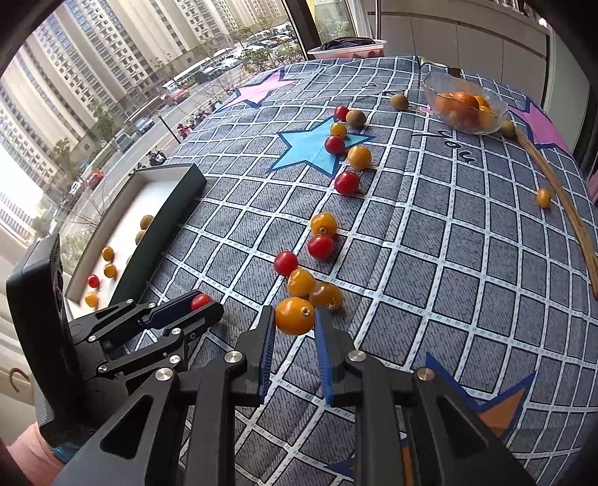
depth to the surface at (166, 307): 6.6 inches.
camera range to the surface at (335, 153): 9.2 inches.
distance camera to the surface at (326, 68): 15.2 inches.
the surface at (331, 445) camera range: 4.5 inches.
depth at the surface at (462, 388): 4.0 inches.
